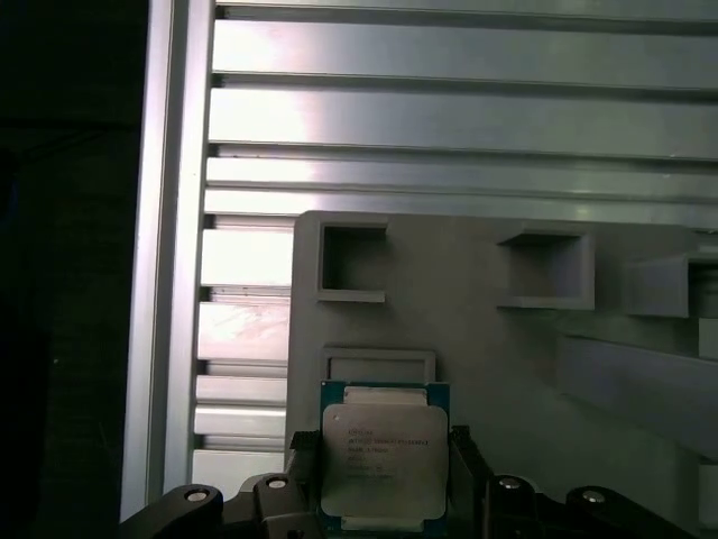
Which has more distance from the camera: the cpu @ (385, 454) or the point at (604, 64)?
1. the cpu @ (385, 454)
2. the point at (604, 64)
2. the point at (604, 64)
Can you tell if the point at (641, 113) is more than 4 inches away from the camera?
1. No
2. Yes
2. Yes
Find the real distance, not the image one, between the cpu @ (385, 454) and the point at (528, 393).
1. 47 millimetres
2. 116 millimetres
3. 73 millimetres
2. 116 millimetres
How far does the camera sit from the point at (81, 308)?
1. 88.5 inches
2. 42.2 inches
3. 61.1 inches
2. 42.2 inches
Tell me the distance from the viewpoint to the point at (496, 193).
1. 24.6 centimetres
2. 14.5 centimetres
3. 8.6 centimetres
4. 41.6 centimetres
1. 24.6 centimetres
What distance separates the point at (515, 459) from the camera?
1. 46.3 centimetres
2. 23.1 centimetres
2. 23.1 centimetres
